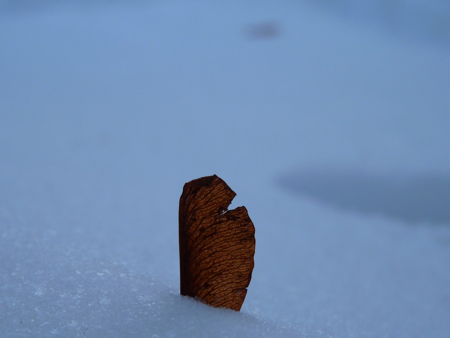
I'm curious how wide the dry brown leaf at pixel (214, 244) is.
1.3 cm
